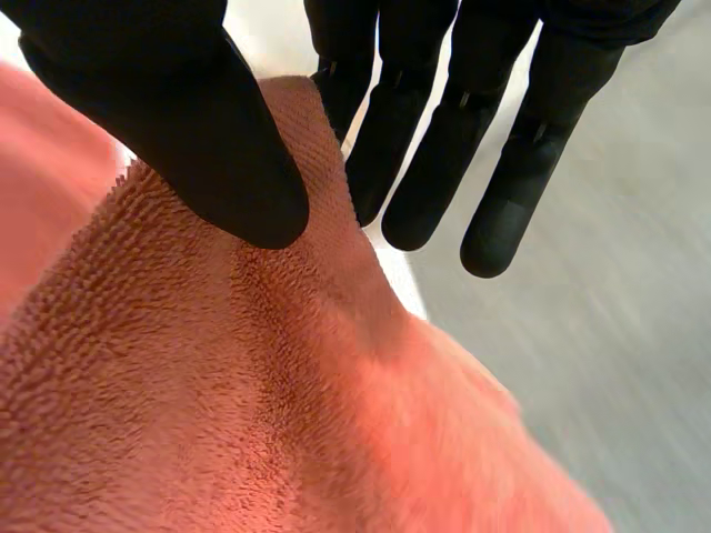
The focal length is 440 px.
How far away from the viewer does the spot at pixel 578,243 sit?
[A] 37.4 cm [B] 140.1 cm [C] 72.3 cm
C
the camera and the spot at pixel 596,240 more than 55 cm apart?
[A] Yes [B] No
A
Of the spot at pixel 646,291 and the spot at pixel 570,224, which has the smaller depth?
[A] the spot at pixel 646,291 [B] the spot at pixel 570,224
A
Depth to the spot at pixel 528,359, please.
[A] 140.5 cm [B] 286.9 cm [C] 68.8 cm
C
how far the spot at pixel 614,350 from the spot at pixel 657,243
[A] 36.8 cm [B] 8.5 cm [C] 4.1 cm [D] 17.7 cm
D
What's the distance from my viewpoint to the spot at pixel 614,350?
[A] 37.9 cm [B] 101.2 cm [C] 23.2 cm [D] 61.9 cm
D
Along the viewing direction, how far away is the spot at pixel 657,243?
[A] 120.6 cm [B] 65.0 cm
B
How much distance lies between the spot at pixel 578,243 and the spot at pixel 570,224, point to point?
[A] 7.6 cm [B] 4.1 cm
B
